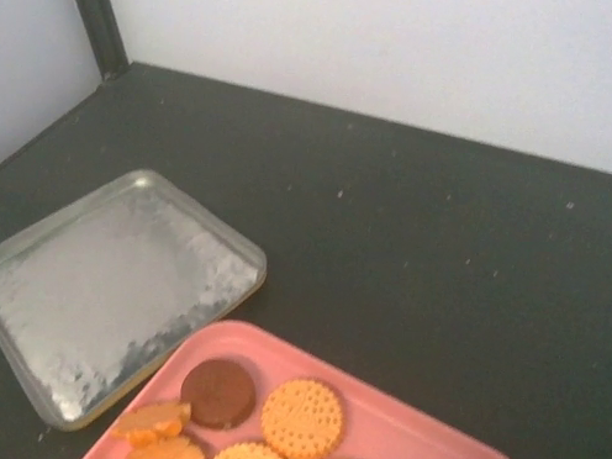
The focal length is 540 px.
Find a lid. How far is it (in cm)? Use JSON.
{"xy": [96, 289], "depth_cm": 40.6}
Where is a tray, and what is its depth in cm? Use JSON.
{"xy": [423, 455], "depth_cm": 28.9}
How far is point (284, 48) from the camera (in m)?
0.540
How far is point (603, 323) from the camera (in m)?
0.329
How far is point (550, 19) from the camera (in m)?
0.386
